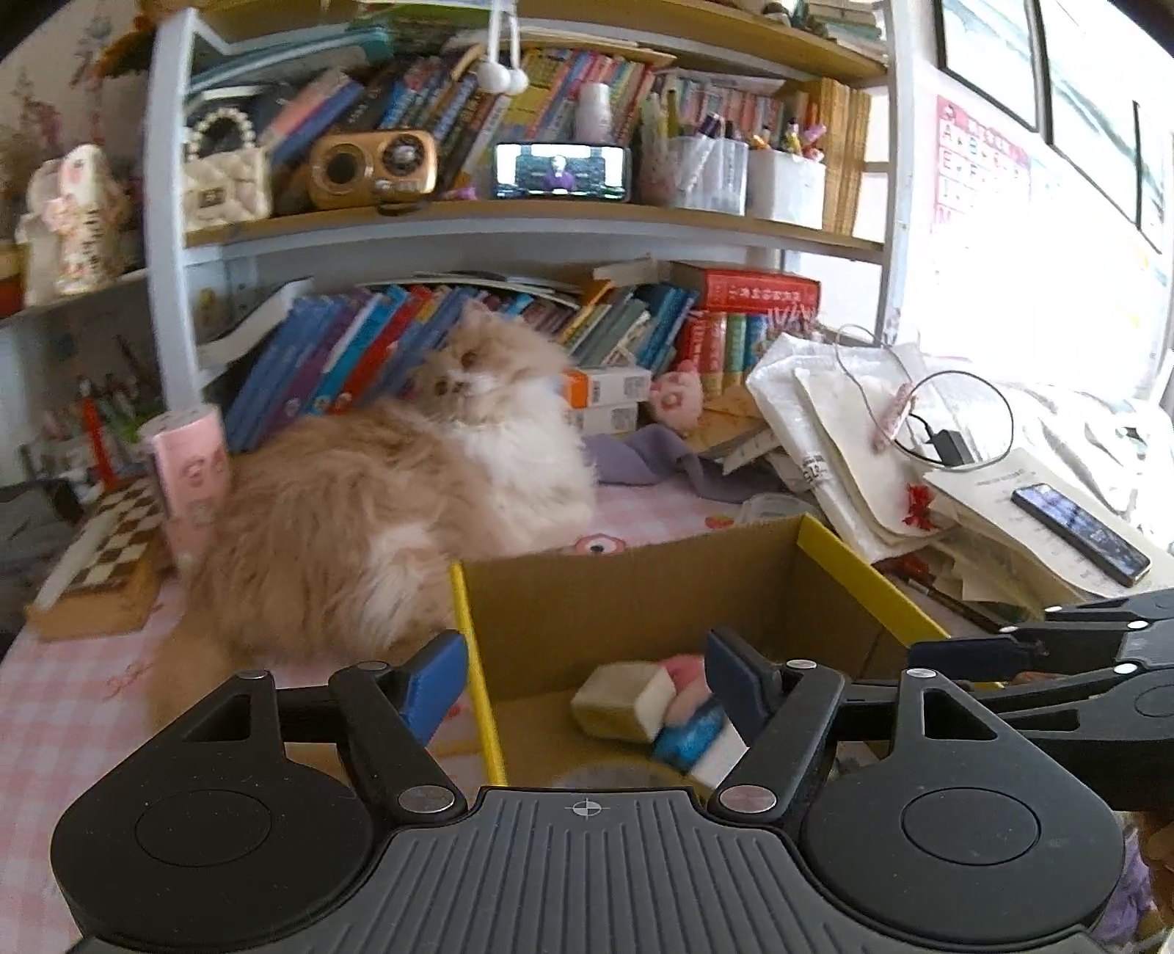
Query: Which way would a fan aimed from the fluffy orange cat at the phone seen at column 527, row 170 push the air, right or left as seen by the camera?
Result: right
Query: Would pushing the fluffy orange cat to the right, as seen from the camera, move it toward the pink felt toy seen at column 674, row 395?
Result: yes
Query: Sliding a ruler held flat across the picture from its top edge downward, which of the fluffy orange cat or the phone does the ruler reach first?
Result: the phone
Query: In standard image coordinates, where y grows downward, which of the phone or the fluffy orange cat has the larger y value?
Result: the fluffy orange cat
